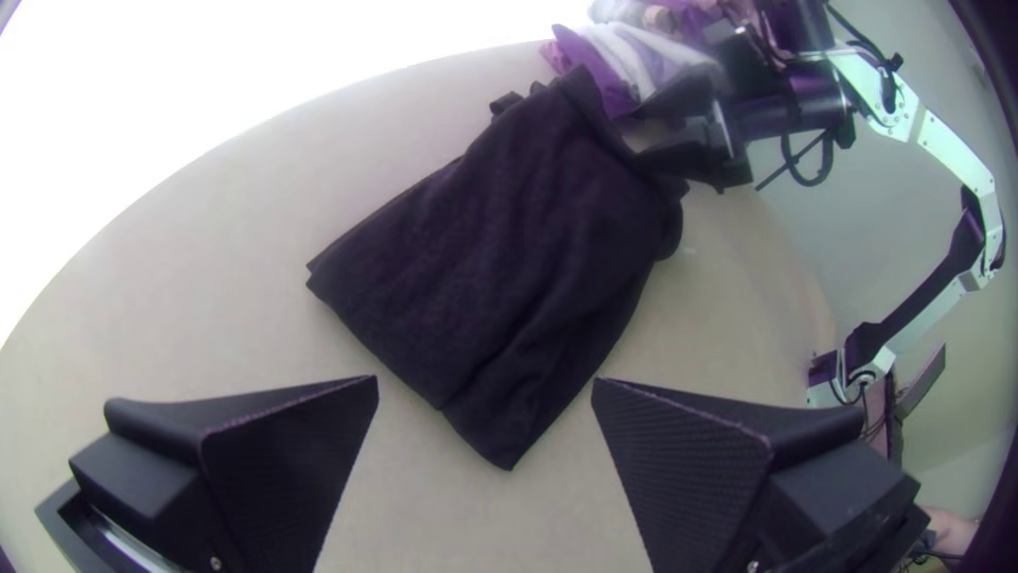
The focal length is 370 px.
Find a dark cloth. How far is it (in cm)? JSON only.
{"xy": [483, 281], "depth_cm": 20.9}
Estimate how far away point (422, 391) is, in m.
0.193
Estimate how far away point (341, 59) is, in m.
0.309
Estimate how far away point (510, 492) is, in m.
0.205
